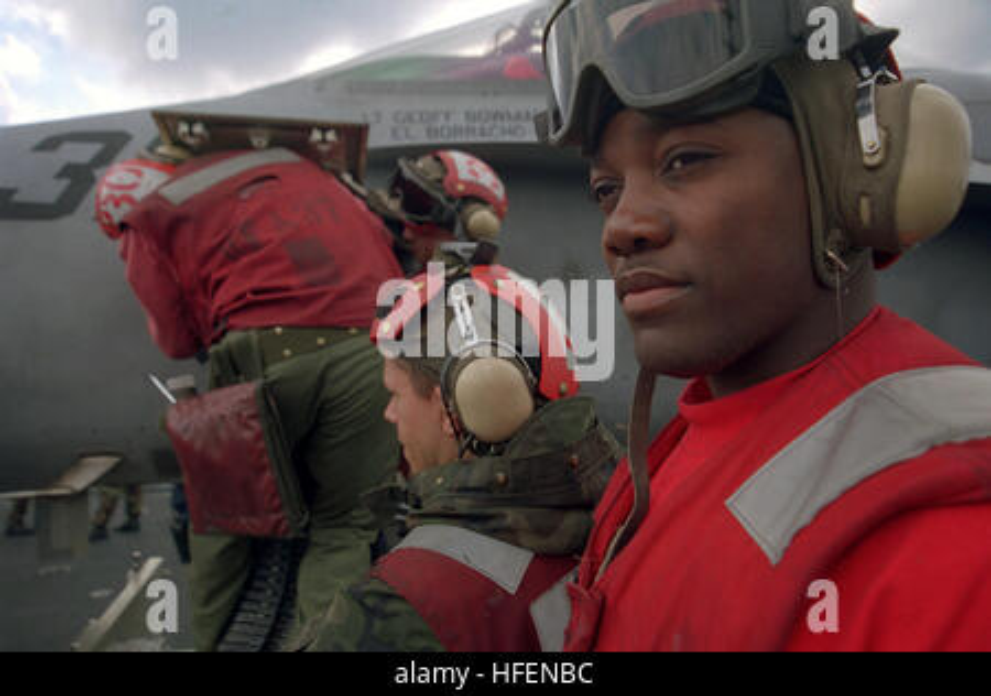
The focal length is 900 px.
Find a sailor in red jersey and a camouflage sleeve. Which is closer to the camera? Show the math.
Sailor in red jersey: at (282, 333), depth ~ 173.7 cm
Camouflage sleeve: at (368, 624), depth ~ 90.2 cm
Compare the depths: 90.2 < 173.7
Closer: camouflage sleeve
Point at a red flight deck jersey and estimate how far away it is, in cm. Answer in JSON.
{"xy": [254, 249], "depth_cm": 176.2}
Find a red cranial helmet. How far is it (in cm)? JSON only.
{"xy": [483, 349], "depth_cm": 107.8}
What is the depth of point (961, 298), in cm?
244.8
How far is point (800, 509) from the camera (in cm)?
70.8
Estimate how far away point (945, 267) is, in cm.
245.3
